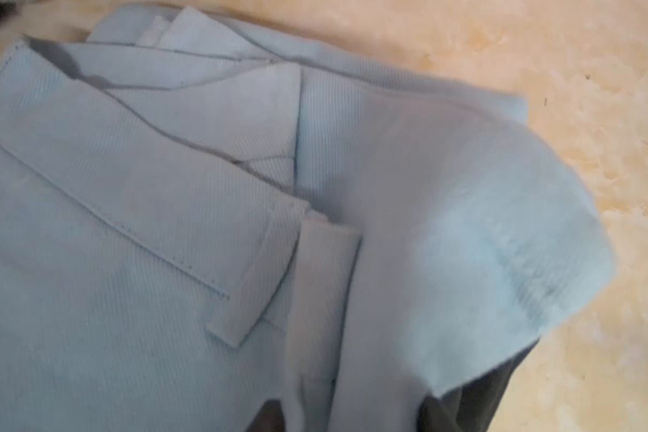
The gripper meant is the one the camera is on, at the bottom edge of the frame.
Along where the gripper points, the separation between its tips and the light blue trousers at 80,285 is 2.4 inches.
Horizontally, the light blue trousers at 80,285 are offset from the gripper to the left.
